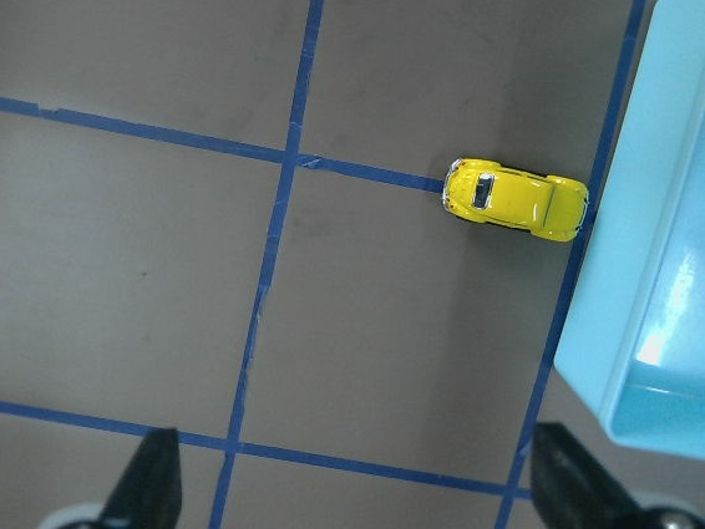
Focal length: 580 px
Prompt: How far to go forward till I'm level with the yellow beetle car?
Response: 26.7 cm

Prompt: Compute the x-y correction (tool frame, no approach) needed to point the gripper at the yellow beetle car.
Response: right: 11.3 cm and up: 5.6 cm

